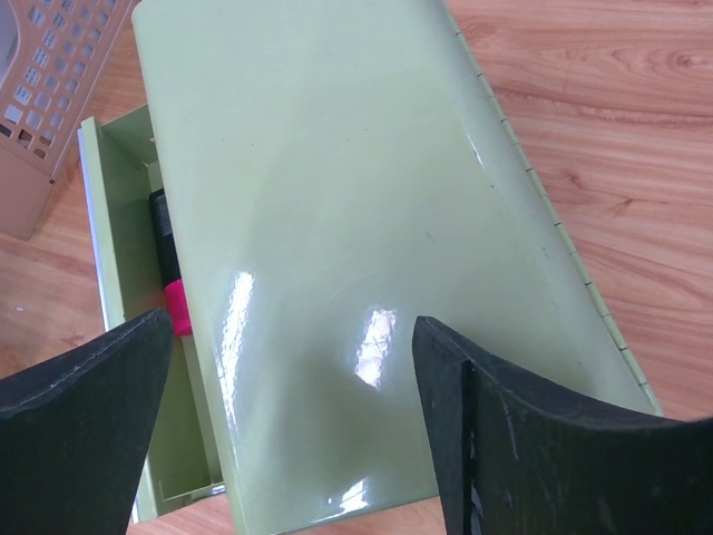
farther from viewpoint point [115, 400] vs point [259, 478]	Point [259, 478].
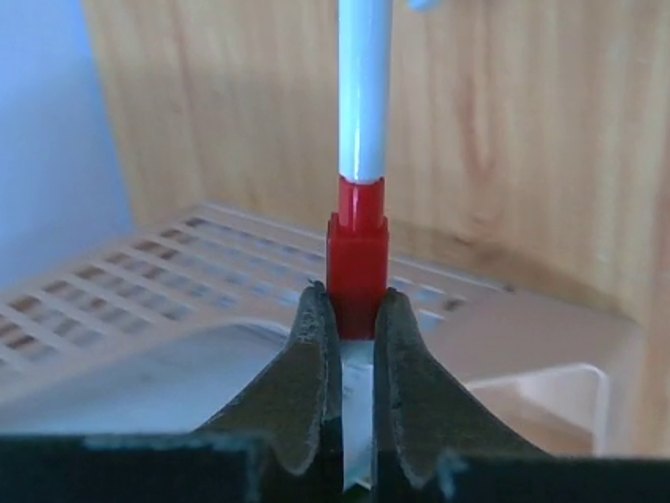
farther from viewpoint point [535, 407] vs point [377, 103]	Point [535, 407].
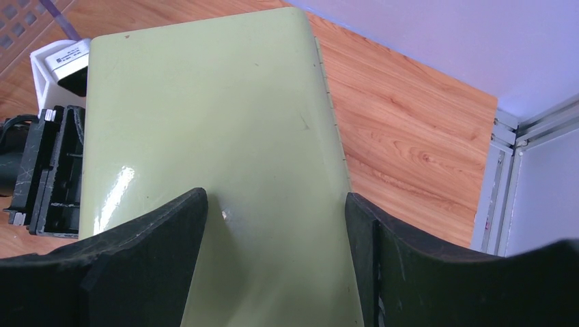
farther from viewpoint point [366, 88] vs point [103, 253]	Point [366, 88].
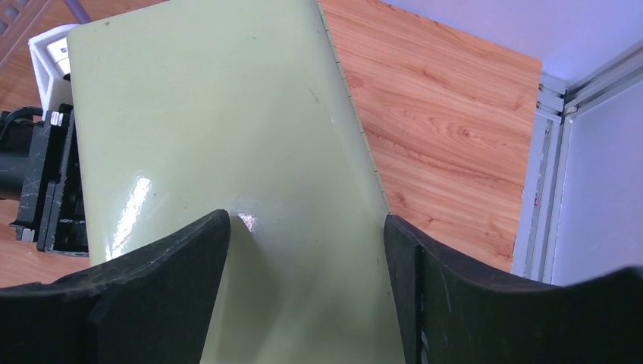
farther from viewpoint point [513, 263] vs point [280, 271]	Point [513, 263].
